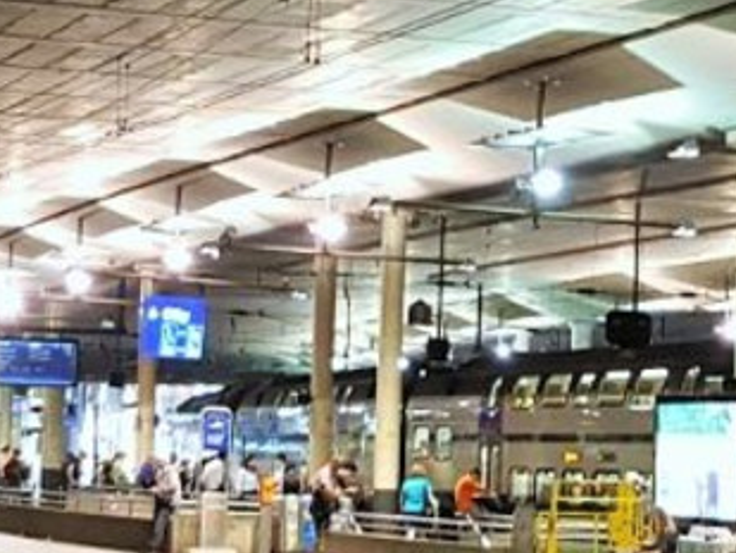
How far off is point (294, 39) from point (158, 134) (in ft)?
24.6

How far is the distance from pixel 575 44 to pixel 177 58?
156 inches

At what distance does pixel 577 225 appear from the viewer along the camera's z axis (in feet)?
131

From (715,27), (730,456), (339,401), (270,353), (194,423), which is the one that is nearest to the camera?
(715,27)

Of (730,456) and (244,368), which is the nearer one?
(730,456)

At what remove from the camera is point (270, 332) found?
6639 cm

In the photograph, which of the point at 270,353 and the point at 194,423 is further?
the point at 270,353

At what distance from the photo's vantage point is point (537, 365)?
36612 mm

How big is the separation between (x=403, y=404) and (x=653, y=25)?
19426 mm

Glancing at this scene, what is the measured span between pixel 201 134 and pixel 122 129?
1456 millimetres

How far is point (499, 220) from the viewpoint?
36.1m

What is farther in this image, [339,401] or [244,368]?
[244,368]

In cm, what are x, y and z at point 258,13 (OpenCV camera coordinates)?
(-95, -233, 2311)

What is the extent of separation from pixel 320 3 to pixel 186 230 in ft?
70.3

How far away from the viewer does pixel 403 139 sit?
1248 inches

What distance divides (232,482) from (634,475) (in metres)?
11.7

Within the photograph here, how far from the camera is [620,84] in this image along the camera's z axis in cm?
2640

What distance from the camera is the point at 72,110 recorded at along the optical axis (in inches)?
1176

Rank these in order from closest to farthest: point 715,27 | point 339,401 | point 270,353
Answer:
1. point 715,27
2. point 339,401
3. point 270,353

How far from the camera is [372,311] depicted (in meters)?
59.2

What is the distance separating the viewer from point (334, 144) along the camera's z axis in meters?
32.6

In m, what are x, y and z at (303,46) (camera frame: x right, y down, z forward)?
(-0.60, -2.19, 24.87)

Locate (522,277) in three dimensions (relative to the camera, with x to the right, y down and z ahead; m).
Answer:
(2.97, 0.02, 49.52)
